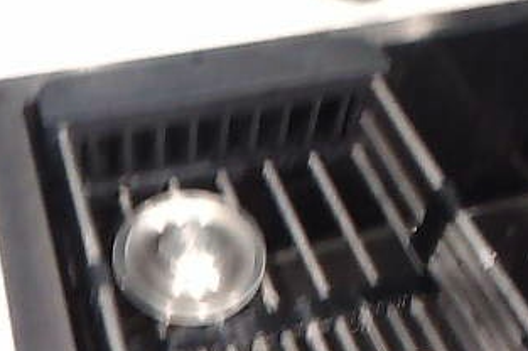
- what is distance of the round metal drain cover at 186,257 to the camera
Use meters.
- 0.429 m
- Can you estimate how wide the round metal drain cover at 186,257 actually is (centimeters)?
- 8.6 cm
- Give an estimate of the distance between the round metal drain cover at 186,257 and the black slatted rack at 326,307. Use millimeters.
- 84 mm
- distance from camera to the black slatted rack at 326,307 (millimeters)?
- 431 mm
